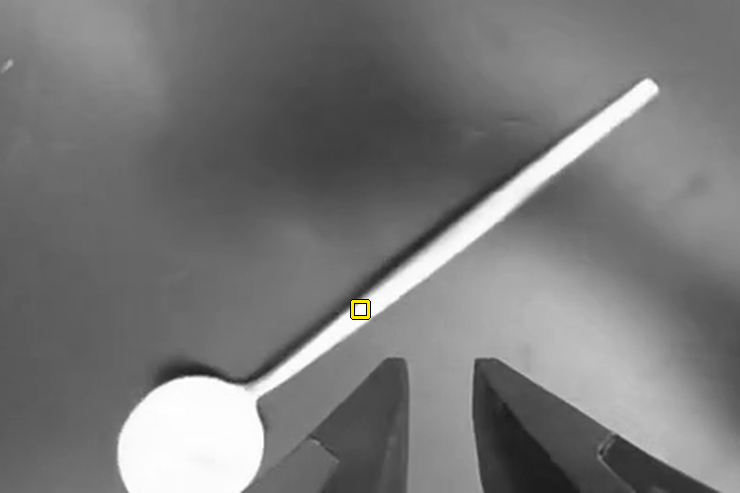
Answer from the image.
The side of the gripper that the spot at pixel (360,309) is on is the left.
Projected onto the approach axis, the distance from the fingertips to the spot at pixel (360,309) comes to 7.8 centimetres.
